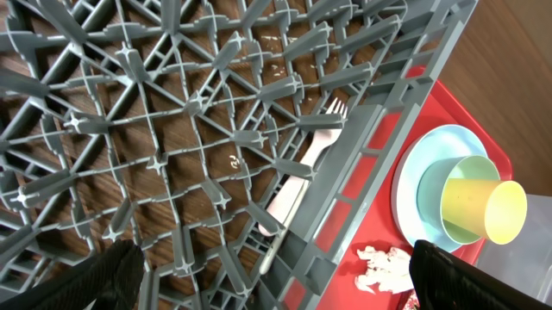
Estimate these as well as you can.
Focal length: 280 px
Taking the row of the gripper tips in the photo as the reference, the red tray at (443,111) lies above it.
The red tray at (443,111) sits 398 millimeters from the gripper's fingertips.
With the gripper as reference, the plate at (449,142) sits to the right.
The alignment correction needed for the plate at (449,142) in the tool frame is 249 millimeters to the right and 86 millimeters down.
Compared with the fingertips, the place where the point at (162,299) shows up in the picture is lower.
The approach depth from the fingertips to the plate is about 296 millimeters.
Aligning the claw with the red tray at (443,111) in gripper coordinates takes 239 millimeters to the right and 46 millimeters down.
